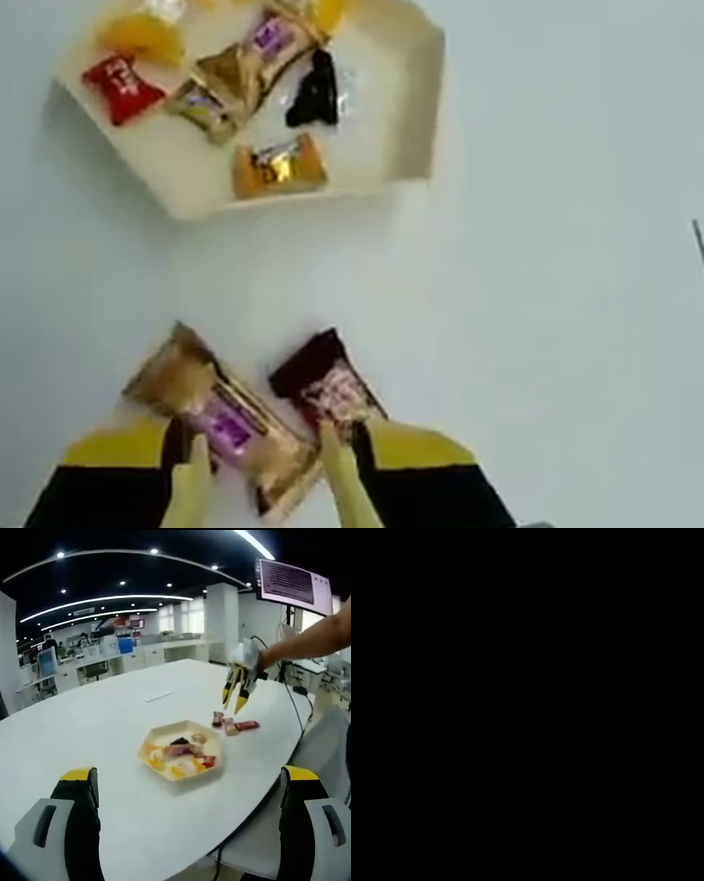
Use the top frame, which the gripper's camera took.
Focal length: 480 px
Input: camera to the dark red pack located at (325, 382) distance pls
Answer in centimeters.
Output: 19.2 cm.
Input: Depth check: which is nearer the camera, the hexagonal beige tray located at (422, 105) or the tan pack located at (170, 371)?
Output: The tan pack.
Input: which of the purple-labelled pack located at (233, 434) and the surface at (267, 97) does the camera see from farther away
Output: The surface at (267, 97).
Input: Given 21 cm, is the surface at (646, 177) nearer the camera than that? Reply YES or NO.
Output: NO.
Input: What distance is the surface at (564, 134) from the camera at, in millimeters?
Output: 307 mm.
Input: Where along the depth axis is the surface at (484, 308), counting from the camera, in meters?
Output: 0.239 m.
